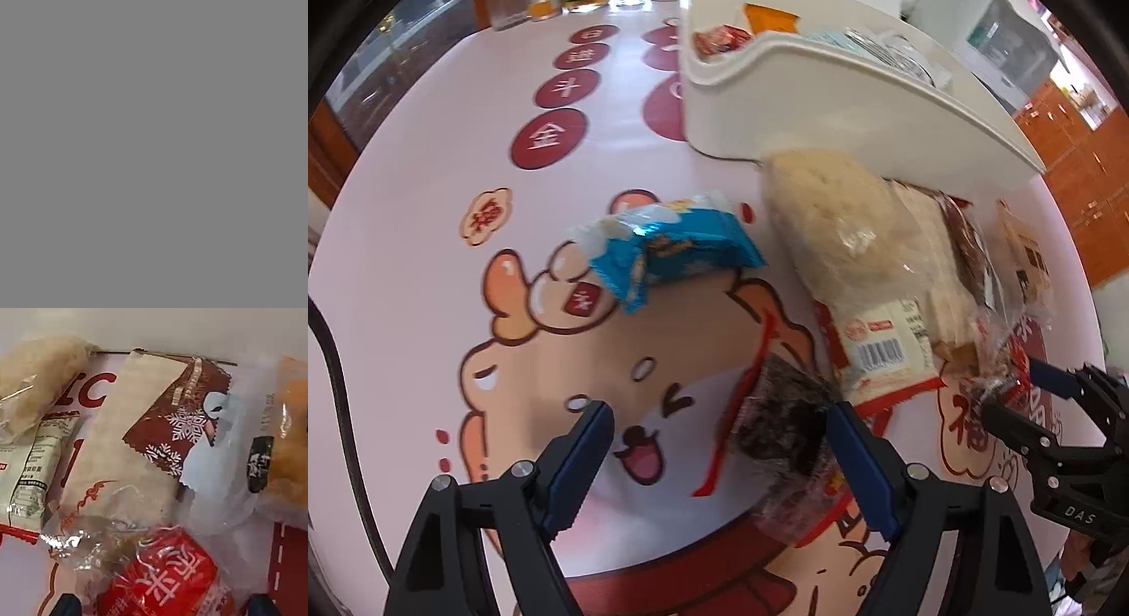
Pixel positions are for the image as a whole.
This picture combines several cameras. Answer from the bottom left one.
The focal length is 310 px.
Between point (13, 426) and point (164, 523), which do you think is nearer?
point (164, 523)

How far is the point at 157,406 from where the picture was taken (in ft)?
0.482

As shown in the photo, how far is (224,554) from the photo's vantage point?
0.133 m

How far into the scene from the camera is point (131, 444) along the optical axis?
0.449 ft

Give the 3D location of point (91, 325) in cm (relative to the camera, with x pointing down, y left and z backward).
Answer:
(-9.3, 4.2, -18.6)

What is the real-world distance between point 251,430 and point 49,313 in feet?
0.501

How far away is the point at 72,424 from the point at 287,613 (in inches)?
6.03

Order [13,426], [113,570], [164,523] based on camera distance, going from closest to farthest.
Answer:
[113,570] → [164,523] → [13,426]

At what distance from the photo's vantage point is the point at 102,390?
0.194m

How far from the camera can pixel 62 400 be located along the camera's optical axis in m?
0.195

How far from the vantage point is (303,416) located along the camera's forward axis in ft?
0.380

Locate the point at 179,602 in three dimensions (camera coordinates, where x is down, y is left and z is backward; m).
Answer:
(0.047, -0.008, -0.093)

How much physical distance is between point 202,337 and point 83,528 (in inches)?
5.21

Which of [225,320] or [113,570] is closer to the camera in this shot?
[113,570]

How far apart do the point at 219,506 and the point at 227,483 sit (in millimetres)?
11

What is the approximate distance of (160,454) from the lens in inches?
5.40

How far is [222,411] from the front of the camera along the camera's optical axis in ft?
0.473

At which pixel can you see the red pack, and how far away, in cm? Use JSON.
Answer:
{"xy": [164, 603], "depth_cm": 9.3}
